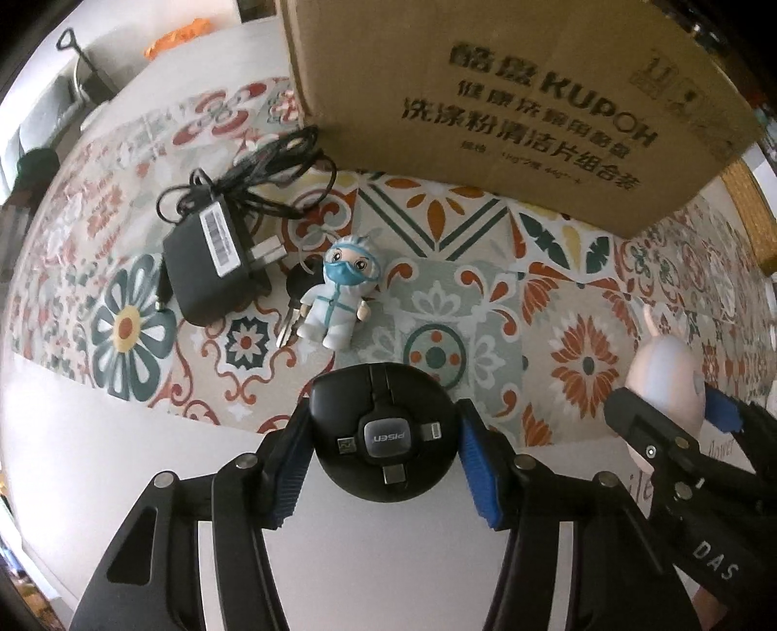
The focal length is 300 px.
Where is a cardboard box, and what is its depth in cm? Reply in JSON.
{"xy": [516, 114], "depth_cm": 9.7}
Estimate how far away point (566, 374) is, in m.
0.14
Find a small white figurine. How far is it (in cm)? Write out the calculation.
Position in the image: (333, 307)
Edge pixels: (317, 341), (369, 242)
Span in pixels = sqrt((369 - 317)**2 + (341 - 242)**2) = 112 px
Physical span ~ 4.7 cm
Depth = focal length * physical span / span in pixels = 300 * 4.7 / 112 = 12.6 cm
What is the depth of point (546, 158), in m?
0.12
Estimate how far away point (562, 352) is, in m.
0.14
